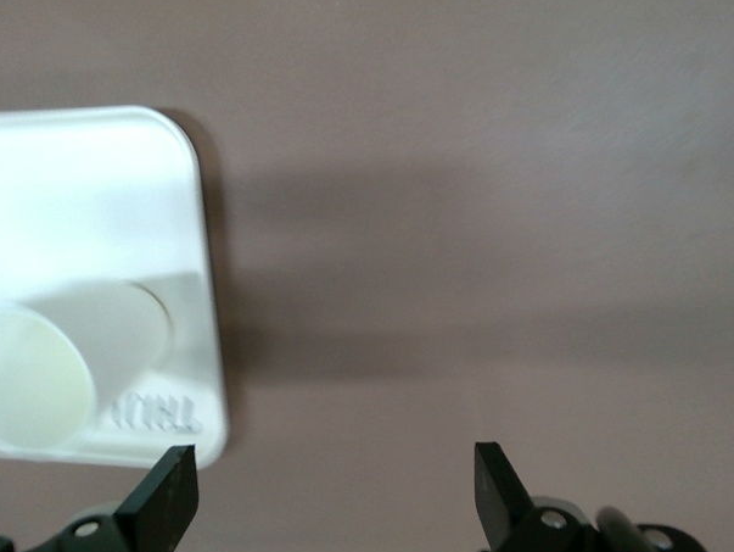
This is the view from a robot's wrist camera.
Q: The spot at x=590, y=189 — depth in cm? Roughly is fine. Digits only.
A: 24
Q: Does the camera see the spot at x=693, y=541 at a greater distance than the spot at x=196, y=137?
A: no
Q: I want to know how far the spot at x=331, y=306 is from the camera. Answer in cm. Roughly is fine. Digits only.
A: 27
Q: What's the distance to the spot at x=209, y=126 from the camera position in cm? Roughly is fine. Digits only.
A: 26
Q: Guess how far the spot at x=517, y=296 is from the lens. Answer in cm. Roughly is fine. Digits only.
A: 25
